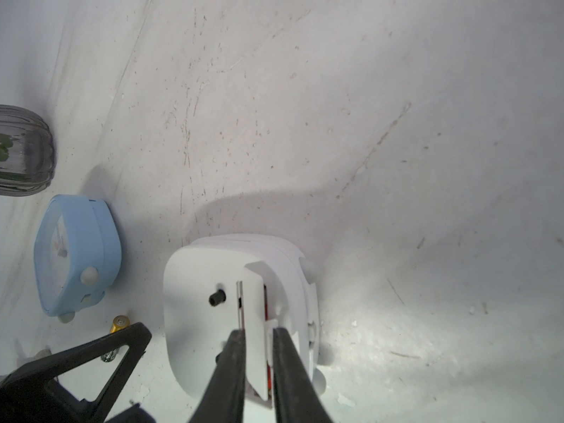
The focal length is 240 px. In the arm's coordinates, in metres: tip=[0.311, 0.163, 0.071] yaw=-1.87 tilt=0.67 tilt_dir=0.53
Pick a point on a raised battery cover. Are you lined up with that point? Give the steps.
Raised battery cover: pixel (254, 303)
Where the gripper would land if it went straight down: (278, 321)
Error right in the picture ~ -0.012 m
Error up in the picture ~ 0.006 m
Picture right, in the arm's axes = (cos(yaw), sin(yaw)) = (cos(-1.87), sin(-1.87)) = (-0.295, -0.956)
Picture up, in the arm's axes = (-sin(yaw), cos(yaw)) = (0.956, -0.295)
Move = error right * picture right + error up * picture up = -0.012 * (-0.295, -0.956) + 0.006 * (0.956, -0.295) = (0.009, 0.010) m
Target = tip + move = (0.311, 0.163) + (0.009, 0.010) = (0.320, 0.173) m
Length of the move = sqrt(0.009**2 + 0.010**2) = 0.013 m
Lined up (within 0.02 m)? 0.013 < 0.02, so yes
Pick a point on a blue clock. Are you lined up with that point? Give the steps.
Blue clock: pixel (76, 253)
Where the gripper would land if it went straight down: (278, 321)
Error right in the picture ~ -0.174 m
Error up in the picture ~ 0.011 m
Picture right, in the arm's axes = (cos(yaw), sin(yaw)) = (cos(-1.87), sin(-1.87)) = (-0.295, -0.956)
Picture up, in the arm's axes = (-sin(yaw), cos(yaw)) = (0.956, -0.295)
Move = error right * picture right + error up * picture up = -0.174 * (-0.295, -0.956) + 0.011 * (0.956, -0.295) = (0.062, 0.163) m
Target = tip + move = (0.311, 0.163) + (0.062, 0.163) = (0.373, 0.326) m
Length of the move = sqrt(0.062**2 + 0.163**2) = 0.174 m
Lined up (within 0.02 m)? 0.174 >= 0.02, so no
